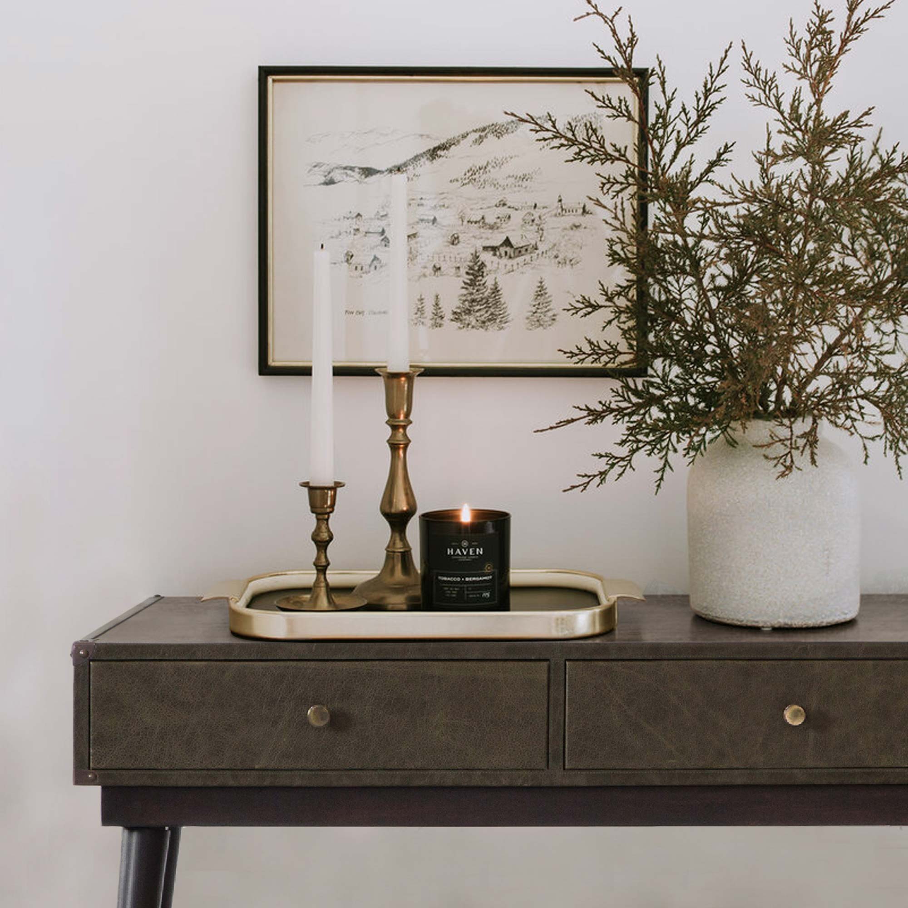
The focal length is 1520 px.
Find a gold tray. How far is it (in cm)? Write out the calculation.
Position in the image: (522, 621)
Opposite edges: (206, 595), (642, 595)
Apparent span = 642 - 206 = 436 px
True span ≈ 38.0 cm
Distance = focal length × true span / apparent span = 1520 × 38.0 / 436 = 132.5 cm
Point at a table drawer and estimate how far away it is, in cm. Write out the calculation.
Position in the image: (352, 729)
Opposite edges: (91, 714), (545, 714)
Apparent span = 545 - 91 = 454 px
True span ≈ 39.2 cm
Distance = focal length × true span / apparent span = 1520 × 39.2 / 454 = 131.2 cm
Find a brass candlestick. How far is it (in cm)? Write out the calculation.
Position in the image: (396, 505)
Opposite edges: (394, 610), (399, 372)
Apparent span = √((399 - 394)² + (610 - 372)²) = 238 px
True span ≈ 22.5 cm
Distance = focal length × true span / apparent span = 1520 × 22.5 / 238 = 143.7 cm
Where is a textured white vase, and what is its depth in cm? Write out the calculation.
Position in the image: (772, 535)
Opposite edges: (723, 439), (814, 624)
Apparent span = √((814 - 723)² + (624 - 439)²) = 206 px
True span ≈ 18.7 cm
Distance = focal length × true span / apparent span = 1520 × 18.7 / 206 = 138.0 cm
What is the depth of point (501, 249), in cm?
158.7
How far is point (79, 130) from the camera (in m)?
1.583
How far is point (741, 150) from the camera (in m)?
1.584
